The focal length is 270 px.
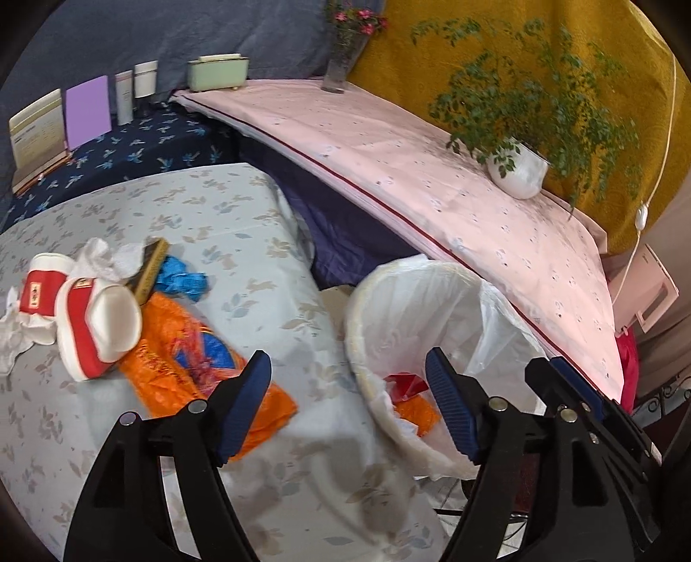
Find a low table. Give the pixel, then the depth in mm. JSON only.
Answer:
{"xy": [242, 208], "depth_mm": 322}

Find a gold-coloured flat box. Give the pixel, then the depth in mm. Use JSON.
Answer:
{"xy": [149, 270], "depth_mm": 192}

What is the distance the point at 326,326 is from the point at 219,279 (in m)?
0.118

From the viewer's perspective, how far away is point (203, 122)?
58.0 cm

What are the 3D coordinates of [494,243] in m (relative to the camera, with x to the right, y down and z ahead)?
(0.229, -0.058, 0.364)

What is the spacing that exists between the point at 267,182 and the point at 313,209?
0.899 ft

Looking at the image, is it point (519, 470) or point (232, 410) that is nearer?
point (519, 470)

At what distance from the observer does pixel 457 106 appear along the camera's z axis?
497 mm

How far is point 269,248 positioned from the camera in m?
0.286

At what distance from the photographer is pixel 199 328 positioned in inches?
7.61

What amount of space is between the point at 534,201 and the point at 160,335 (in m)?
0.891

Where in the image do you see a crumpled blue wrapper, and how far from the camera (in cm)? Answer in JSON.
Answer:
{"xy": [182, 277], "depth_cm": 21.1}

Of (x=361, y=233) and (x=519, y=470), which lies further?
(x=361, y=233)

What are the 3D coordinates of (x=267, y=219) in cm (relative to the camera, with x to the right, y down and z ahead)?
(-9.9, -7.7, 31.8)

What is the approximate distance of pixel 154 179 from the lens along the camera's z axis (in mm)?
323

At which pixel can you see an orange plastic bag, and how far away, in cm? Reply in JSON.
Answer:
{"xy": [173, 355], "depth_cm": 17.5}

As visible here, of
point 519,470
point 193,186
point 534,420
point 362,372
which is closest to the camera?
point 519,470

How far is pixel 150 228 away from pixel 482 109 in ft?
2.156

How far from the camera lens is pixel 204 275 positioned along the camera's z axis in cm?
22.0

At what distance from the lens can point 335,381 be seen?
207 millimetres

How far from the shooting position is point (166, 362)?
161 millimetres
